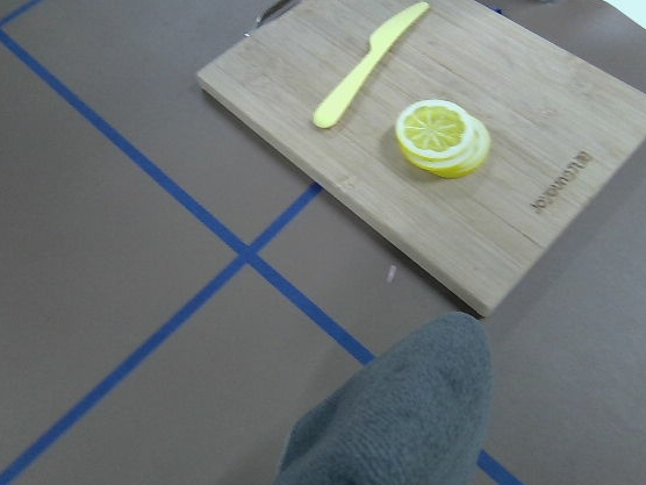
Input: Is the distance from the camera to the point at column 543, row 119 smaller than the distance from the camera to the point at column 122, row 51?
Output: Yes.
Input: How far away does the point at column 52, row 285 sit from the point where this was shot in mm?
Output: Roughly 418 mm.
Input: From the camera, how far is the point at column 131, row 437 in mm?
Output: Roughly 363 mm.
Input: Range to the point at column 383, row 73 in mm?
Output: Roughly 470 mm.
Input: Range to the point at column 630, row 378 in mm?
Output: Roughly 355 mm.
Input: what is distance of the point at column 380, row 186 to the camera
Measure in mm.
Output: Roughly 419 mm.
